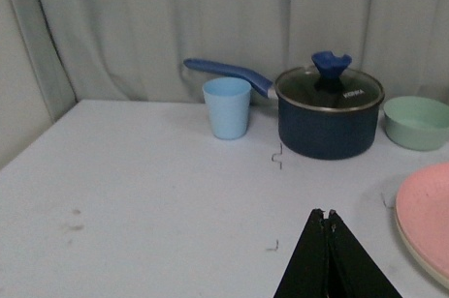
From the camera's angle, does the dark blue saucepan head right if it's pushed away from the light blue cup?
yes
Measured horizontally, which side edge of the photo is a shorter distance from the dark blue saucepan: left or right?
right
